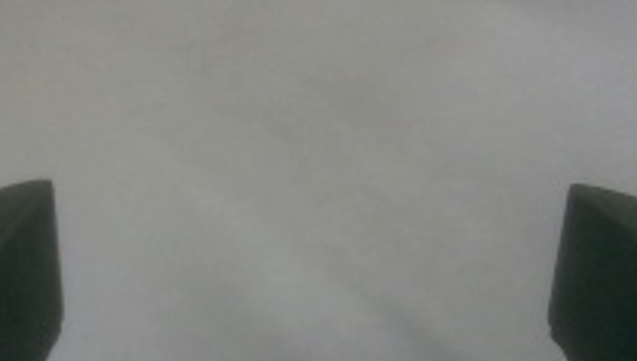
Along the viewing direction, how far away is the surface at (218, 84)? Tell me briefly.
That's 181 millimeters.

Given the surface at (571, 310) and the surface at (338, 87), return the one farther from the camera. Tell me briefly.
It's the surface at (338, 87).

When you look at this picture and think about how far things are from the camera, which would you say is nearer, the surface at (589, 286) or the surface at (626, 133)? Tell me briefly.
It's the surface at (589, 286).

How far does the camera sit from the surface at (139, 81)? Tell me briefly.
Its depth is about 183 millimeters.

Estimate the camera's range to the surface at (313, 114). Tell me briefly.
Depth: 174 millimeters.

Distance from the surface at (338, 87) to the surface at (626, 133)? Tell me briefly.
They're about 71 millimeters apart.

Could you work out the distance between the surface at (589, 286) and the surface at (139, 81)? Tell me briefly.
That's roughly 136 millimeters.

